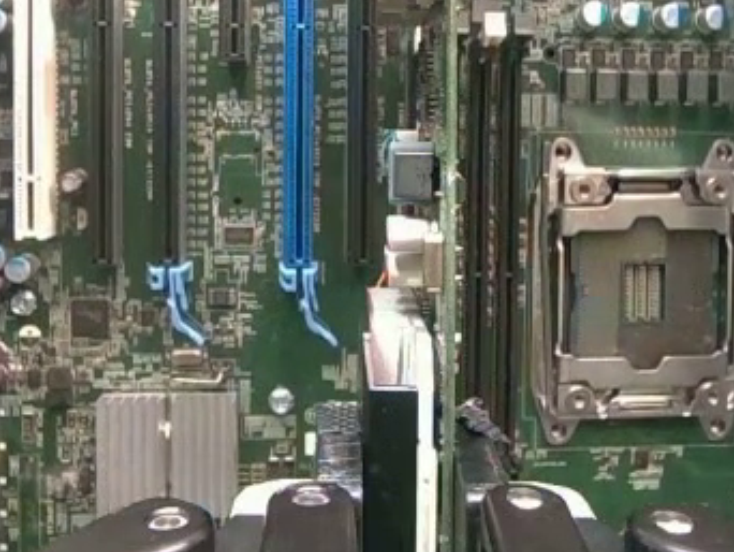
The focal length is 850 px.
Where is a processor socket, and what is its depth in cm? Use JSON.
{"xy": [638, 291], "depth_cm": 28.3}
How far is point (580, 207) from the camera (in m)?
0.277
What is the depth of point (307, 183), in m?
0.268
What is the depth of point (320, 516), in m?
0.106
